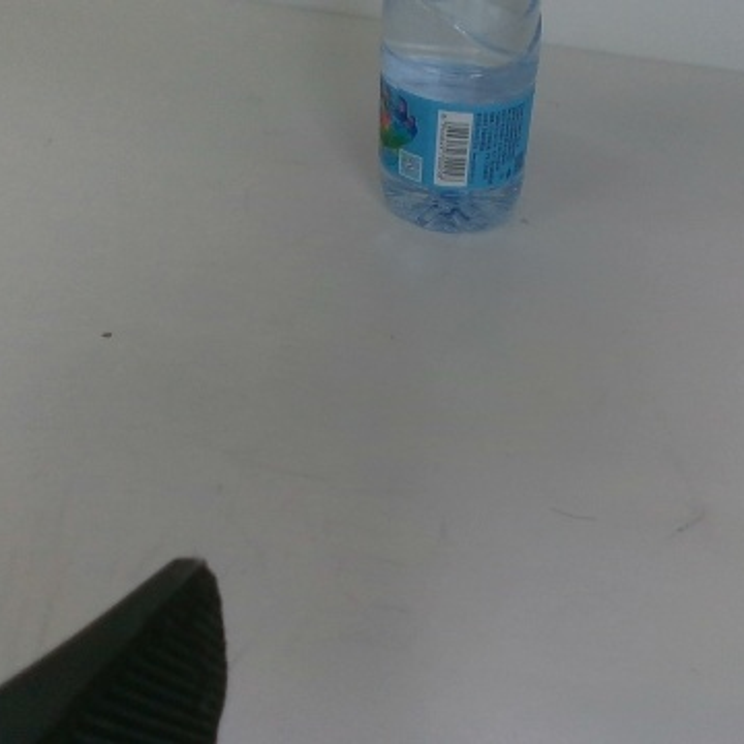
Question: How far should I advance the hand so its fingertips are level with the blue label @ (449, 143)?
[A] 17.6 cm
[B] 7.0 cm
[C] 11.1 cm
[D] 27.9 cm
Answer: D

Question: The gripper needs to line up with the blue label @ (449, 143); what side-to-side move does that take?
Answer: Left: 1.1 cm

Question: Sideways distance, fingertips to the bottle @ (459, 42)?
Answer: Left: 0.7 cm

Question: Tool frame: the bottle @ (459, 42)'s up/down offset from the tool axis?
[A] up: 6.4 cm
[B] down: 6.4 cm
Answer: A

Question: What's the z-distance of the bottle @ (459, 42) from the camera?
[A] 16.5 cm
[B] 36.0 cm
Answer: B

